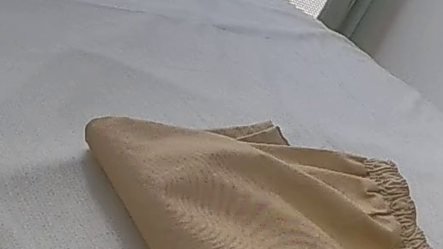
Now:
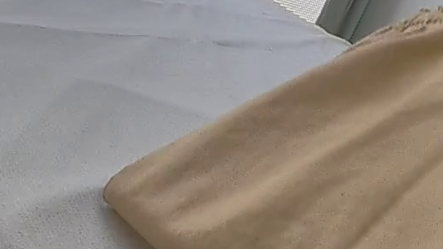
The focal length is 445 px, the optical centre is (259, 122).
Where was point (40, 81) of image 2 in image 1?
[33, 48]
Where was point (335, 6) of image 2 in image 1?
[337, 3]
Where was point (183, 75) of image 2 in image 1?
[180, 56]
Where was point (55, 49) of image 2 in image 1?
[51, 17]
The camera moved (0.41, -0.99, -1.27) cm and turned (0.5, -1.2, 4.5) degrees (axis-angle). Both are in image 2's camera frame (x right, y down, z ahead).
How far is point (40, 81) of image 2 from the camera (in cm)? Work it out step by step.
Match in image 1: (33, 48)
Lens distortion: too large to triangulate
Estimated depth ≈ 38.7 cm
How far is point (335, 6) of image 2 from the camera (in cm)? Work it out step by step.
Match in image 1: (337, 3)
Lens distortion: small
Corrected for the turn = (337, 3) rotated by (-0.5, 1.2, -4.5) degrees = (337, 1)
Parallax in y = 1 − 6 = -5 px, too small to triangulate
Estimated depth ≈ 210.8 cm
